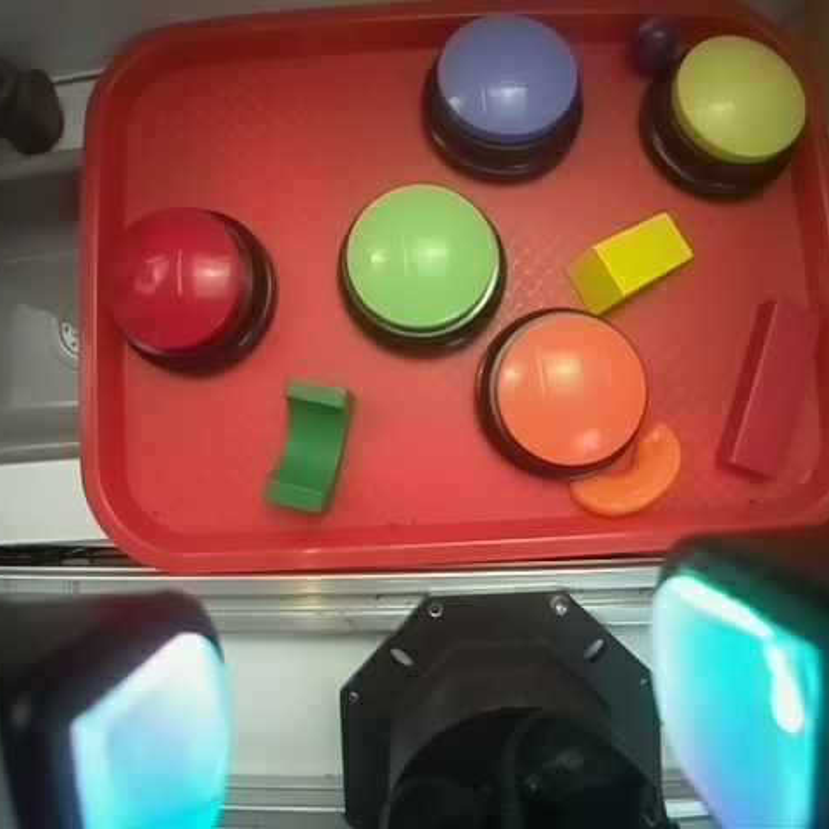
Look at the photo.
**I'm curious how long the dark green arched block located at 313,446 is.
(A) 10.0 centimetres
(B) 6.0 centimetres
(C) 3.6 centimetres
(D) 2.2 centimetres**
(B) 6.0 centimetres

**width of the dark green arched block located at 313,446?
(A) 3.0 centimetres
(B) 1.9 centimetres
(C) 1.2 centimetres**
(A) 3.0 centimetres

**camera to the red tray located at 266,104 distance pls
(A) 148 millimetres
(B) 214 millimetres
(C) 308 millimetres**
(C) 308 millimetres

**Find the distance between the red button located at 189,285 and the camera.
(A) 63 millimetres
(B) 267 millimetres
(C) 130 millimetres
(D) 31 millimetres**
(B) 267 millimetres

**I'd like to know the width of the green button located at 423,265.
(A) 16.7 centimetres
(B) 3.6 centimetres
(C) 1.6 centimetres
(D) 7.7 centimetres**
(D) 7.7 centimetres

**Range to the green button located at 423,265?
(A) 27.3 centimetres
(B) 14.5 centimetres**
(A) 27.3 centimetres

